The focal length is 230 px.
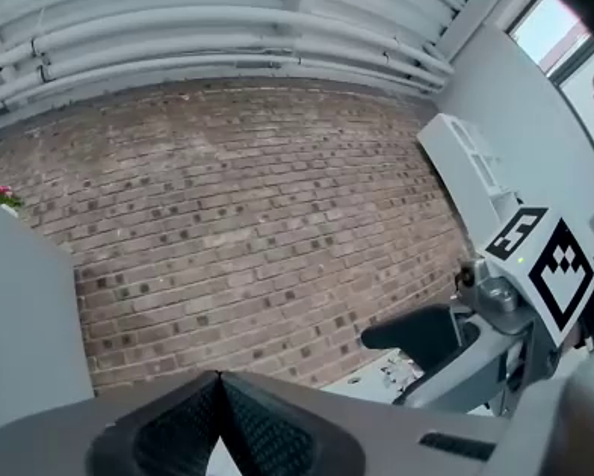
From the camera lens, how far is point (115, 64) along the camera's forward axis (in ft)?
2.638

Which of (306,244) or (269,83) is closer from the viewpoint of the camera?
(306,244)

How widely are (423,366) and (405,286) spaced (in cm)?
112.6

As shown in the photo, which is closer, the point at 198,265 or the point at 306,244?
the point at 198,265

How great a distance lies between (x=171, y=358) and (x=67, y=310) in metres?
0.400

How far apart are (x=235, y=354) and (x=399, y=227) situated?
113.0 cm

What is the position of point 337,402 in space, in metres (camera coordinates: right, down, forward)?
(0.018, 0.057, 0.073)

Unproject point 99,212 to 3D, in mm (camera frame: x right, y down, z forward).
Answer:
(-800, -127, 715)

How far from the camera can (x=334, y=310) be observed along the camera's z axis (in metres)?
1.005

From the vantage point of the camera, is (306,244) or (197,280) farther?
(306,244)

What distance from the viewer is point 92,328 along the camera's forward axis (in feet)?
1.853

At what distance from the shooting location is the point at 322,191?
122.0 cm

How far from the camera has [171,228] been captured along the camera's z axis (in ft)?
2.708

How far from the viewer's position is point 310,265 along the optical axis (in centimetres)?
103.0

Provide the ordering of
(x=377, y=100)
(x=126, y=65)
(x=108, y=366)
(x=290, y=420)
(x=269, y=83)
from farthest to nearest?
1. (x=377, y=100)
2. (x=269, y=83)
3. (x=126, y=65)
4. (x=108, y=366)
5. (x=290, y=420)

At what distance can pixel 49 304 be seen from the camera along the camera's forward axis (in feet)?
1.189

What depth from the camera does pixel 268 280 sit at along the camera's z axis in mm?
923

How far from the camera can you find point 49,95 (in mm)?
742

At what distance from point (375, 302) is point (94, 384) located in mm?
1245

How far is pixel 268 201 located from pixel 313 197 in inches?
9.72

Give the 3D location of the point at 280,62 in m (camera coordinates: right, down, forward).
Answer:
(-0.039, -1.181, 1.389)

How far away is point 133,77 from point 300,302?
157.1cm

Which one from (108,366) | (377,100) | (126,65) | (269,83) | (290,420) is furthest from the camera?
(377,100)
